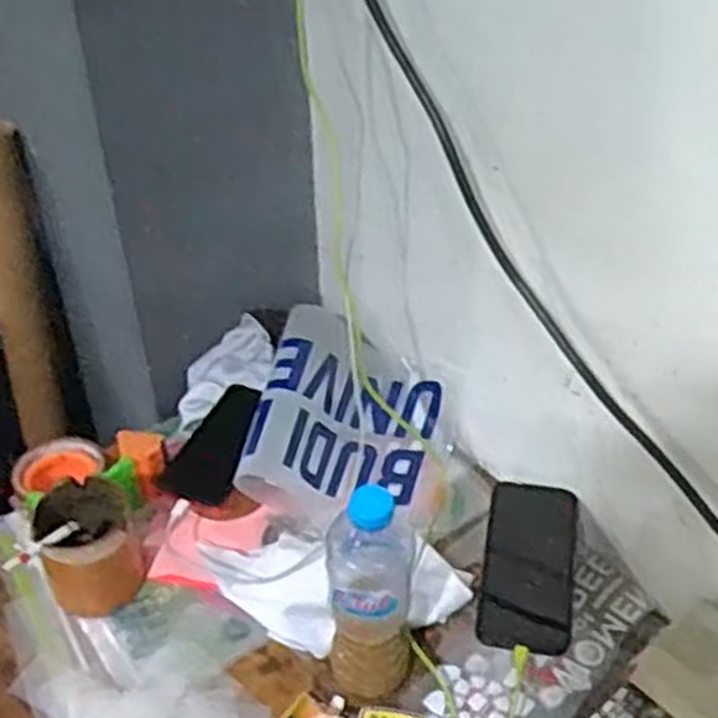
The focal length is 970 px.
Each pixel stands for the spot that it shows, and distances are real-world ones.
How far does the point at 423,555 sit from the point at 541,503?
12.2 centimetres

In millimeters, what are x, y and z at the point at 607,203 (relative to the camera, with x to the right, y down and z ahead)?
(190, -119, 737)

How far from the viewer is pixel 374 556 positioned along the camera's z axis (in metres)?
0.75

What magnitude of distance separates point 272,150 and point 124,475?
0.37 metres

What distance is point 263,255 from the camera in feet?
3.58

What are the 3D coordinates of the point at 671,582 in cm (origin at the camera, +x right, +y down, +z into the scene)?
(27.6, 19.7, 84.6)

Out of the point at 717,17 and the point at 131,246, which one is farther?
the point at 131,246

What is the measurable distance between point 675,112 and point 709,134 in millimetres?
32

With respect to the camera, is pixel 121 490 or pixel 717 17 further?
pixel 121 490

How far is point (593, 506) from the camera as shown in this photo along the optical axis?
89.8 cm

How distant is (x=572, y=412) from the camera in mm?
867

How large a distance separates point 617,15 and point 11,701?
0.72 meters

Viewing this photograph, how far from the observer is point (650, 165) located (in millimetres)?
690

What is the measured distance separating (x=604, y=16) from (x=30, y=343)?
2.894ft

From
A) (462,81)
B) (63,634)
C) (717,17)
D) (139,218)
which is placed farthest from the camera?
(139,218)

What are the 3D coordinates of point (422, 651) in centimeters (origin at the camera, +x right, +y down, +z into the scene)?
(5.5, 25.3, 83.8)

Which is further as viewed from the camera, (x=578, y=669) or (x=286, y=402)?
(x=286, y=402)

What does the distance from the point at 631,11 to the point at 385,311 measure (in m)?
0.45

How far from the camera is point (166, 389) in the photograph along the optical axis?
1098 mm

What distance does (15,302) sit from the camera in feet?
4.07

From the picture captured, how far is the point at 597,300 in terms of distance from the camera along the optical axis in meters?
0.77

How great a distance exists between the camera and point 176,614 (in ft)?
2.90

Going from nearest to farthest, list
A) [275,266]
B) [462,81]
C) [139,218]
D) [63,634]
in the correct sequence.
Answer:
[462,81] < [63,634] < [139,218] < [275,266]
